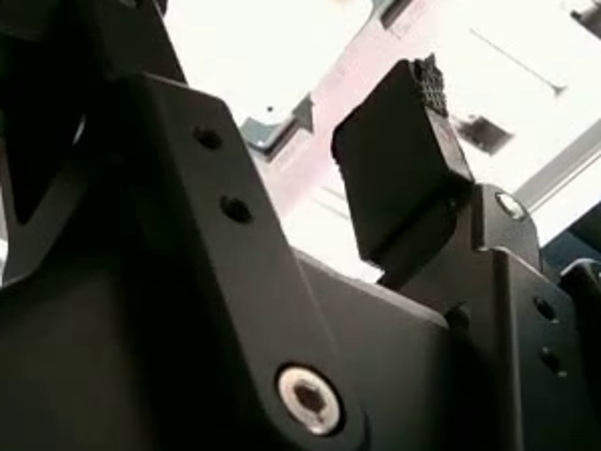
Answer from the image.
(1) Which is further into the scene, the point at <115, 11> or the point at <229, 79>?
Solution: Of the two, the point at <115, 11> and the point at <229, 79>, the farther is the point at <229, 79>.
(2) camera to the point at <383, 185> distance pls
Solution: The depth at the point at <383, 185> is 15.3 centimeters.
(3) Which has the lower depth value, the point at <411, 51> or the point at <235, 289>?
Solution: Out of the point at <411, 51> and the point at <235, 289>, closest to the camera is the point at <235, 289>.
(4) How far back from the lens is the point at <355, 73>?
Solution: In camera coordinates, the point at <355, 73> has a depth of 19.6 centimeters.
(5) What's the z-distance of the point at <343, 383> from the camera?
Solution: The point at <343, 383> lies at roughly 7.6 centimeters from the camera.
